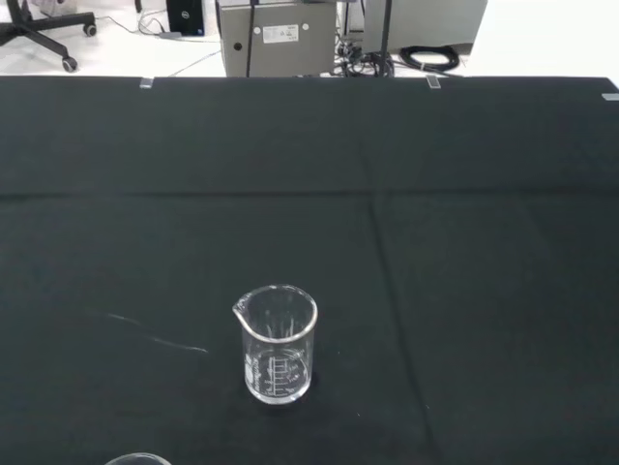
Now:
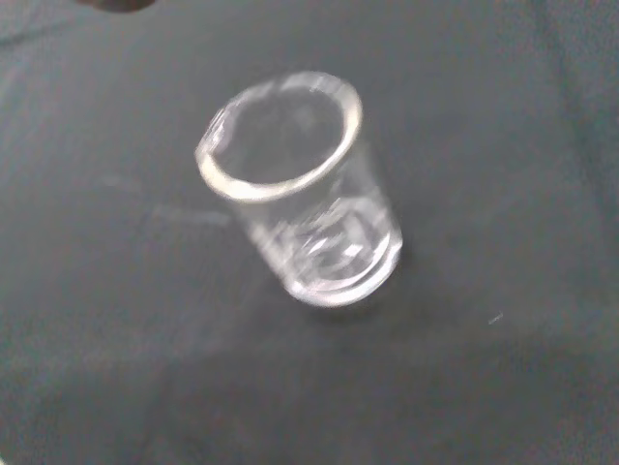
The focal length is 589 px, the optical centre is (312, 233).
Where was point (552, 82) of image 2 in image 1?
[384, 297]
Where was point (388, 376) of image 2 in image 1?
[308, 442]
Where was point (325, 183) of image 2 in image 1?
[299, 339]
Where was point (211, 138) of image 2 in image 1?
[235, 308]
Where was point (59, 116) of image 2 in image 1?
[66, 264]
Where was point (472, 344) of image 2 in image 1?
[349, 427]
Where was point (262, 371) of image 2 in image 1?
[237, 439]
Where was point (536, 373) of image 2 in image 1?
[378, 441]
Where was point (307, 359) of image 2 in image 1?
[263, 433]
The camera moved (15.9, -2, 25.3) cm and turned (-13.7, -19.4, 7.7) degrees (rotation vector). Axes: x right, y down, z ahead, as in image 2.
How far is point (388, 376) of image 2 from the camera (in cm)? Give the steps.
In image 1: (308, 442)
Lens distortion: small
Without the rotation = (308, 442) rotated by (13.7, 19.4, -7.7) degrees = (529, 285)
Parallax in x = 529 - 388 = 141 px
Pixels from centre = 529 - 312 = 217 px
Depth = (focal length * move right - pixels from centre * move ahead) / parallax = (589 * 15.9 - 217 * 25.3) / 141 = (9365.1 - 5490.1) / 141 = 3875 / 141 = 27.5 cm
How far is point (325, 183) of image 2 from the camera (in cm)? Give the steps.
In image 1: (299, 339)
Lens distortion: small
Without the rotation = (299, 339) rotated by (13.7, 19.4, -7.7) degrees = (510, 185)
Parallax in x = 510 - 325 = 185 px
Pixels from centre = 510 - 312 = 198 px
Depth = (focal length * move right - pixels from centre * move ahead) / parallax = (589 * 15.9 - 198 * 25.3) / 185 = (9365.1 - 5009.4) / 185 = 4355.7 / 185 = 23.5 cm
